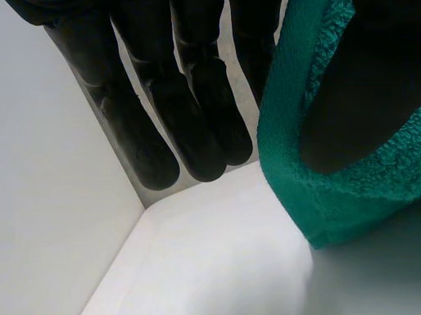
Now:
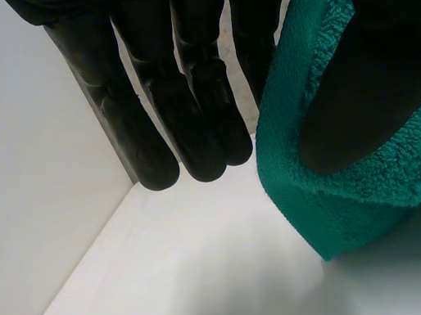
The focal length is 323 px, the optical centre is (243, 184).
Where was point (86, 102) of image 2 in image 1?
[101, 132]
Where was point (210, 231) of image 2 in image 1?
[222, 262]
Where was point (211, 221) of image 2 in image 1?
[223, 251]
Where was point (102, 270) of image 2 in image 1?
[119, 299]
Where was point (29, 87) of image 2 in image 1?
[50, 122]
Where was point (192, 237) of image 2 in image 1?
[205, 268]
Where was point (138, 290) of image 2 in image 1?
out of view
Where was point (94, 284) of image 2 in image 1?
[111, 313]
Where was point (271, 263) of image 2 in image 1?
[282, 296]
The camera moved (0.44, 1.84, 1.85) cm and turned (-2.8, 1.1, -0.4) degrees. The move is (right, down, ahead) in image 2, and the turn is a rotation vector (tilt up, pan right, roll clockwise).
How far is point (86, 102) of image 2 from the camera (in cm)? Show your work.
In image 1: (101, 132)
Lens distortion: small
Without the rotation = (101, 132) rotated by (2.8, -1.1, 0.4) degrees = (93, 114)
Shift in y = 114 - 102 = 12 px
Pixels from centre = 114 - 184 = -70 px
Depth = (focal length × move down - pixels from centre × move ahead) / shift = (323 × 1.84 - (-70) × 1.85) / 12 = (594.32 - (-129.5)) / 12 = 723.82 / 12 = 60.3 cm
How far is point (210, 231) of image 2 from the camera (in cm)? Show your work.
In image 1: (222, 262)
Lens distortion: small
Without the rotation = (222, 262) rotated by (2.8, -1.1, 0.4) degrees = (216, 245)
Shift in y = 245 - 231 = 14 px
Pixels from centre = 245 - 184 = 61 px
Depth = (focal length × move down - pixels from centre × move ahead) / shift = (323 × 1.84 - 61 × 1.85) / 14 = (594.32 - 112.85) / 14 = 481.47 / 14 = 34.4 cm
